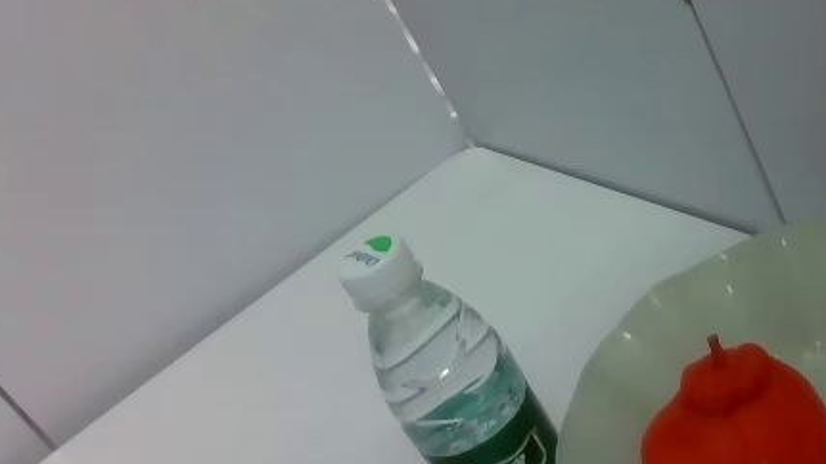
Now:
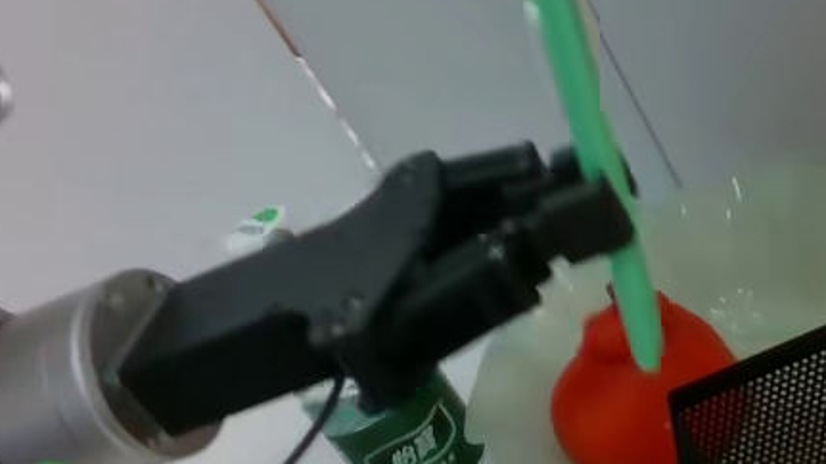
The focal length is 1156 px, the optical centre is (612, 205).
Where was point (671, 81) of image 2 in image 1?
[784, 117]
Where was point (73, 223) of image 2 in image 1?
[174, 175]
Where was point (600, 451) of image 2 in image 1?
out of view
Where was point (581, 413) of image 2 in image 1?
[673, 462]
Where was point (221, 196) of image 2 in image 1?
[316, 156]
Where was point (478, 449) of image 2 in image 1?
out of view
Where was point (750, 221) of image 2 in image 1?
out of view
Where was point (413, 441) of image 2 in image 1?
out of view
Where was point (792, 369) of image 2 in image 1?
out of view
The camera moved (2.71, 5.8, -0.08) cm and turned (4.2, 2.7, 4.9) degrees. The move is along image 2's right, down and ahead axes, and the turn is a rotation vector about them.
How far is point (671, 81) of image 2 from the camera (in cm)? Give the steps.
Same point in image 1: (784, 117)
Lens distortion: small
Without the rotation = (784, 117) rotated by (-4.2, -2.7, -4.9) degrees = (724, 190)
Parallax in y = 190 - 81 = 109 px
Pixels from centre = 190 - 205 = -15 px
Depth = (focal length × move down - pixels from centre × move ahead) / parallax = (1156 × 5.8 - (-15) × (-0.08)) / 109 = (6704.8 - 1.2) / 109 = 6703.6 / 109 = 61.5 cm
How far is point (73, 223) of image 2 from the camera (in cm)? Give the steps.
Same point in image 1: (174, 175)
Lens distortion: small
Without the rotation = (174, 175) rotated by (-4.2, -2.7, -4.9) degrees = (112, 301)
Parallax in y = 301 - 223 = 78 px
Pixels from centre = 301 - 205 = 96 px
Depth = (focal length × move down - pixels from centre × move ahead) / parallax = (1156 × 5.8 - 96 × (-0.08)) / 78 = (6704.8 - (-7.68)) / 78 = 6712.48 / 78 = 86.1 cm
